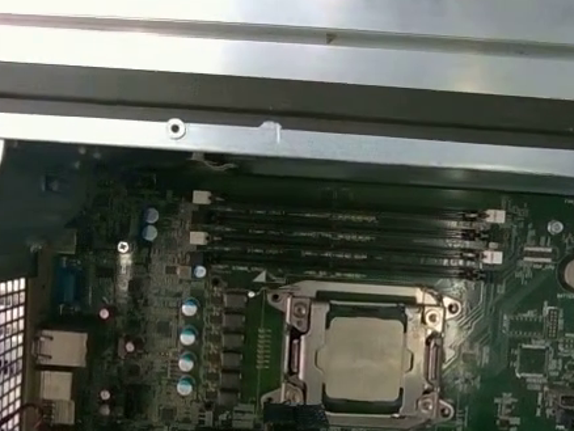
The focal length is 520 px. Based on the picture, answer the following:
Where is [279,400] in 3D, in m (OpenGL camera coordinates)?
(-0.004, -0.099, -0.276)

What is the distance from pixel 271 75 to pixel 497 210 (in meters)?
0.14

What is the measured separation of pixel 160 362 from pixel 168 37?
18.5 centimetres

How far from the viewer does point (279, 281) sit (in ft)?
0.91

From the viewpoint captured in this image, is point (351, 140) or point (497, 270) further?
point (497, 270)

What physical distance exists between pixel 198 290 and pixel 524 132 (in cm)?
19.0

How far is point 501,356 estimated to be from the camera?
28.3cm

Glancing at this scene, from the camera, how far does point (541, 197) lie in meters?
0.28

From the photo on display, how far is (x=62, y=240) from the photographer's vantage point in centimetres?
24.7

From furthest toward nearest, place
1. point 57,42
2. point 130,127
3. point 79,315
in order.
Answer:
point 57,42 > point 79,315 > point 130,127

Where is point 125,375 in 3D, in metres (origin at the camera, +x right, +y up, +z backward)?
(-0.087, -0.086, -0.273)

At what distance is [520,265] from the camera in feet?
0.93

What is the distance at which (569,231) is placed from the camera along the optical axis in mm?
286

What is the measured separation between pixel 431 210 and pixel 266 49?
13.2 centimetres

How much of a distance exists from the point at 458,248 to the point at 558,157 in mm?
153

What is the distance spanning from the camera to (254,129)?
0.13m

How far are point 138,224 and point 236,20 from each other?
0.13 m

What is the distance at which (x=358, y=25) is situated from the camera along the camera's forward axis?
0.31 m

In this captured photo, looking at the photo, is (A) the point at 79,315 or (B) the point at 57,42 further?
(B) the point at 57,42

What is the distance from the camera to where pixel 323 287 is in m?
0.28

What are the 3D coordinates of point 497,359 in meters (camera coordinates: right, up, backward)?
(0.114, -0.078, -0.283)

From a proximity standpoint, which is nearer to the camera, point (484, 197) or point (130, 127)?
point (130, 127)

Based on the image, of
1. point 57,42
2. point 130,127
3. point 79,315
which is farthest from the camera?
point 57,42
